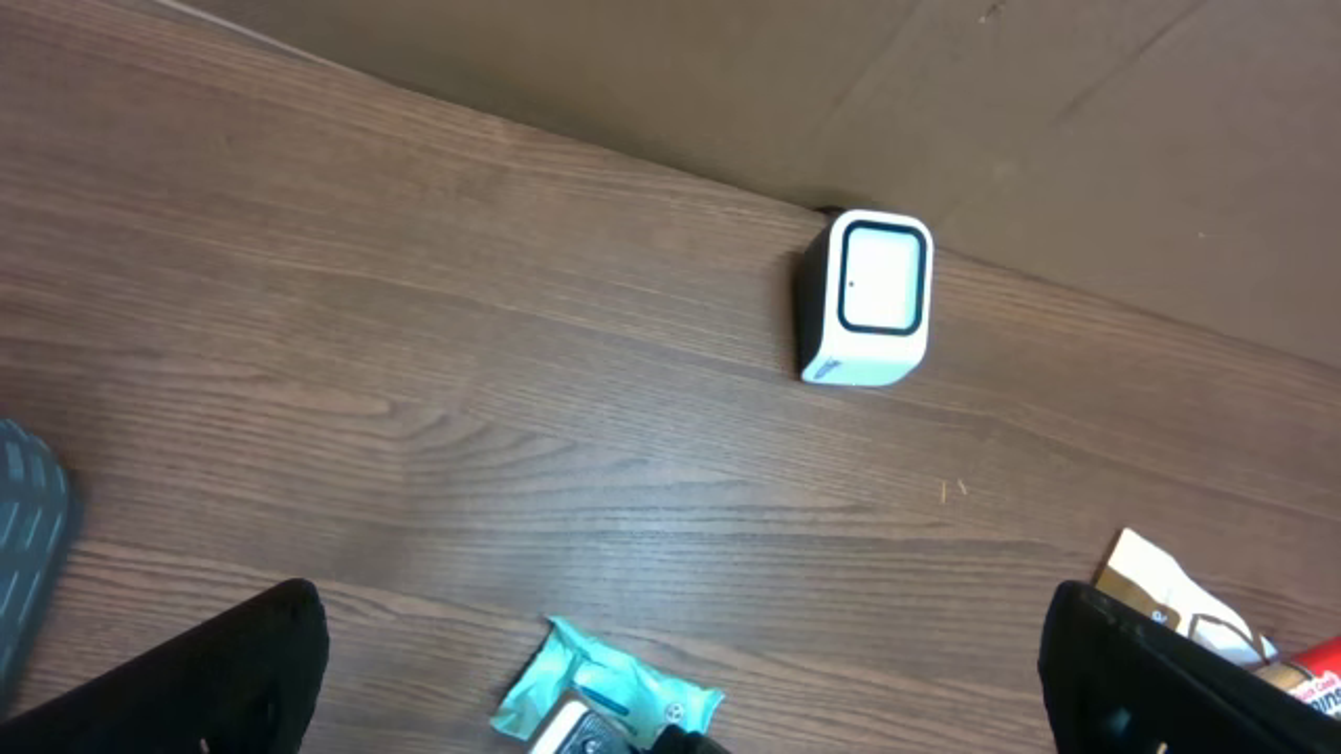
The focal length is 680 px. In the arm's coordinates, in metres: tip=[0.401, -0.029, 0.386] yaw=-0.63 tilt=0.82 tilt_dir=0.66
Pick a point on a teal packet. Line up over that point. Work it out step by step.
Teal packet: pixel (635, 694)
Going straight down, the gripper lands at: (507, 606)
Gap right in the picture ≈ 0.088 m
Gap up in the picture ≈ -0.056 m
Picture right, in the arm's axes = (cos(yaw), sin(yaw)) = (cos(-0.63), sin(-0.63)) = (0.808, -0.589)
Picture up, in the arm's axes = (-sin(yaw), cos(yaw)) = (0.589, 0.808)
Move = gap right · picture right + gap up · picture up = 0.088 · (0.808, -0.589) + (-0.056) · (0.589, 0.808) = (0.038, -0.097) m
New position = tip + move = (0.401, -0.029) + (0.038, -0.097) = (0.439, -0.126) m
Distance to move = √(0.038² + (-0.097)²) = 0.104 m
Lined up before the move (within 0.02 m)? 0.104 ≥ 0.02, so no
